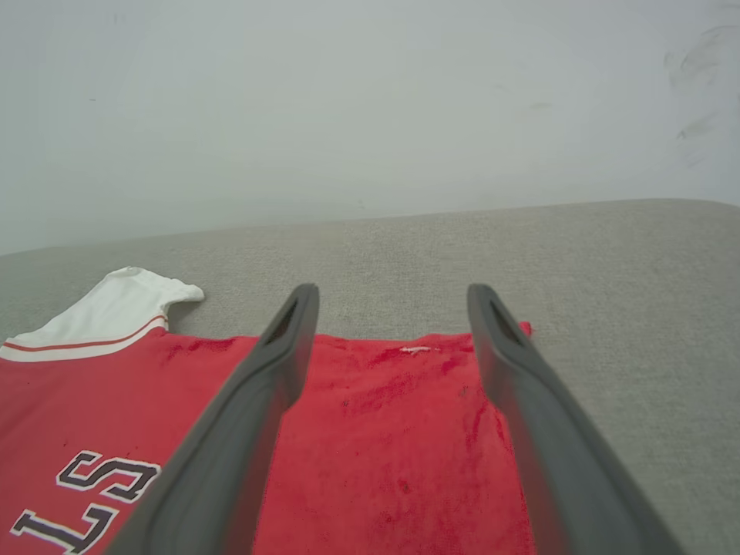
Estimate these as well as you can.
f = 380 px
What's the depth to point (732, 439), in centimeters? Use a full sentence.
In camera coordinates, point (732, 439) has a depth of 18.4 cm.
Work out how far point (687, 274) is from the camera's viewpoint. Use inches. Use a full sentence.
Point (687, 274) sits 11.2 in from the camera.
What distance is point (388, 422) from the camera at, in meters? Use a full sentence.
The z-distance from the camera to point (388, 422) is 0.223 m.
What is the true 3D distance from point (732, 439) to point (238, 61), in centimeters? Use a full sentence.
The distance from point (732, 439) to point (238, 61) is 62.9 cm.
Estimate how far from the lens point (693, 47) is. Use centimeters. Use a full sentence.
Relative to the camera, point (693, 47) sits at a depth of 42.3 cm.
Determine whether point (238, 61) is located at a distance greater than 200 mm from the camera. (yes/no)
Yes.
